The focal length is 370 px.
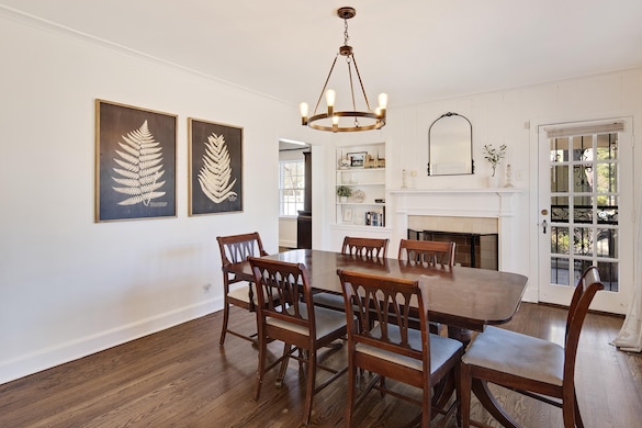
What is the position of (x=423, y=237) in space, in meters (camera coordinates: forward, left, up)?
(5.04, -1.39, -0.32)

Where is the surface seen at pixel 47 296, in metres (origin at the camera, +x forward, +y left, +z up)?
(2.90, 2.09, -0.63)

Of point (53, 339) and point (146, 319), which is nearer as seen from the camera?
point (53, 339)

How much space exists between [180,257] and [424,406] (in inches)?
114

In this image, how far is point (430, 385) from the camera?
173 centimetres

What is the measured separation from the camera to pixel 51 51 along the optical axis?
2894 mm

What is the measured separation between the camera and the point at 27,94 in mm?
2778

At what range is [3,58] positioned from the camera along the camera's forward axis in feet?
8.75

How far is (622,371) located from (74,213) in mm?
4342

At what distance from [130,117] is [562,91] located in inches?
175

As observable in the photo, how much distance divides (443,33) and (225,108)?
2431 mm

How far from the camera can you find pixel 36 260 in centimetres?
284

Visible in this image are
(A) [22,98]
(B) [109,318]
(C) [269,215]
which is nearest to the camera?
(A) [22,98]

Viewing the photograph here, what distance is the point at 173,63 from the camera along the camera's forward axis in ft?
11.9

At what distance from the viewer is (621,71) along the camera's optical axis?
12.4ft

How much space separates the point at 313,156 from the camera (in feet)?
19.4

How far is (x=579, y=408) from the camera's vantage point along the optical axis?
219 cm

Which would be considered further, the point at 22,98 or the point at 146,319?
the point at 146,319

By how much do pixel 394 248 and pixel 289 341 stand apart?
127 inches

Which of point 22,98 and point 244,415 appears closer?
point 244,415

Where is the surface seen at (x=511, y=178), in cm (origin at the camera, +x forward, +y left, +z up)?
(440, -228, 42)

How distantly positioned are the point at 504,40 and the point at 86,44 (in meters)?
3.39

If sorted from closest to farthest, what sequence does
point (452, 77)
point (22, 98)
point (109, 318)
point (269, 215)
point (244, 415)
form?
point (244, 415) → point (22, 98) → point (109, 318) → point (452, 77) → point (269, 215)
